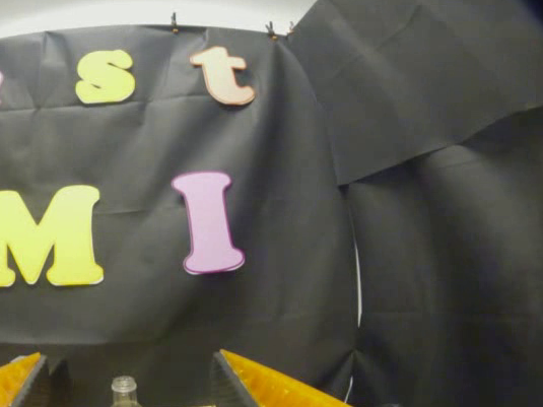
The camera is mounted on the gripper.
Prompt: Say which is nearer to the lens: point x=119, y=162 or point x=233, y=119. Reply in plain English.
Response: Closer: point x=119, y=162

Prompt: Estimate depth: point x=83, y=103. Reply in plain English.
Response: 0.868 m, roughly.

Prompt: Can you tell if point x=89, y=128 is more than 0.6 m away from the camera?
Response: yes

